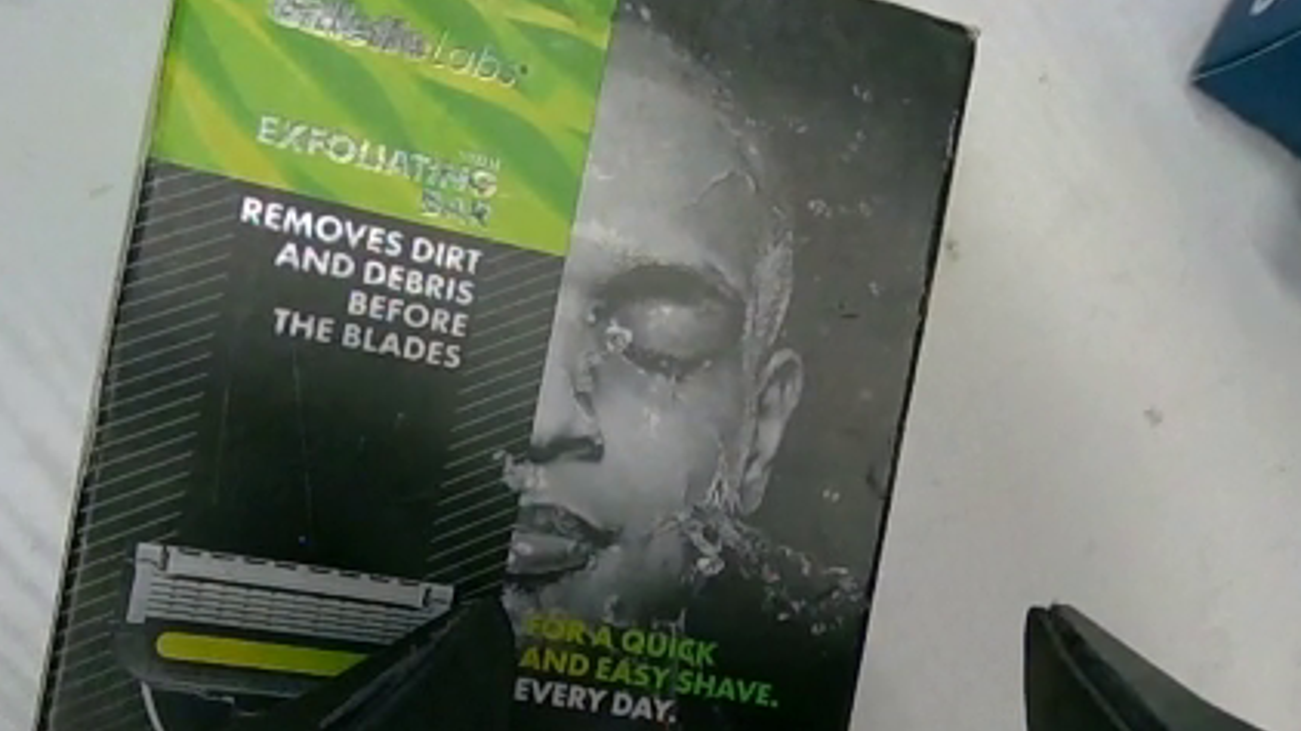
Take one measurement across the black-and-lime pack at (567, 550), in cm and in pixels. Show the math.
Real size ~ 9.1 cm
Endpoints: (84, 460), (866, 606)
Size in pixels = sqrt((866 - 84)**2 + (606 - 460)**2) = 796 px
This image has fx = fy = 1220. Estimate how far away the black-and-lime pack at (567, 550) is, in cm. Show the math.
Depth = focal length * real size / size in pixels = 1220 * 9.1 / 796 = 13.9 cm
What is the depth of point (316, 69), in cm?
13.5
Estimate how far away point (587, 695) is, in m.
0.146
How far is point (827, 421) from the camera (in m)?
0.153
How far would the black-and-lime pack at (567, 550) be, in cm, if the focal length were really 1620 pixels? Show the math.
Depth = focal length * real size / size in pixels = 1620 * 9.1 / 796 = 18.5 cm
